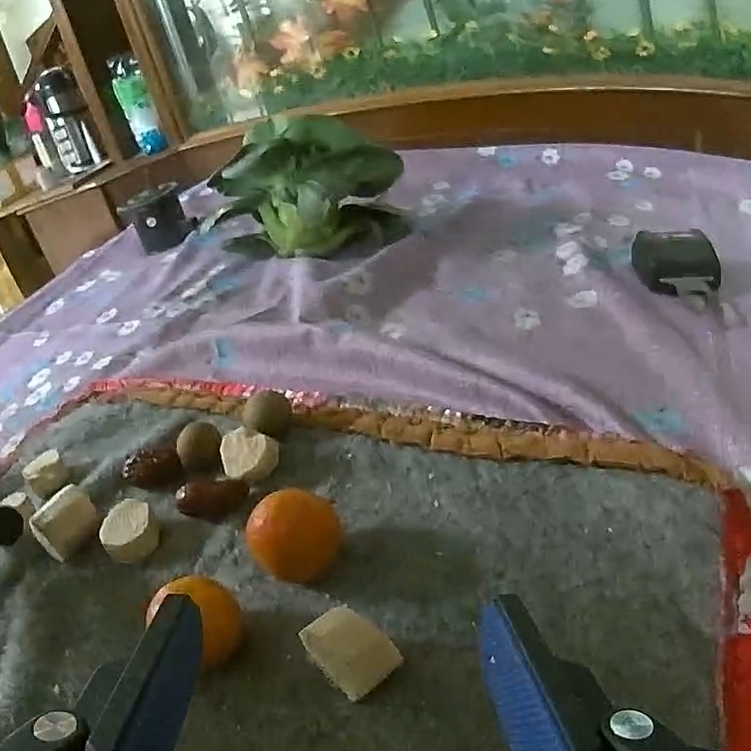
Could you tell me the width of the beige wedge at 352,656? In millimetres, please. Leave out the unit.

27

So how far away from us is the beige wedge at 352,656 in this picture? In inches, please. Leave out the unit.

6.6

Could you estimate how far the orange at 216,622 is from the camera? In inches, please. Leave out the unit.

7.5

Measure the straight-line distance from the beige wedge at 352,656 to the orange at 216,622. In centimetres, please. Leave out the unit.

5.0

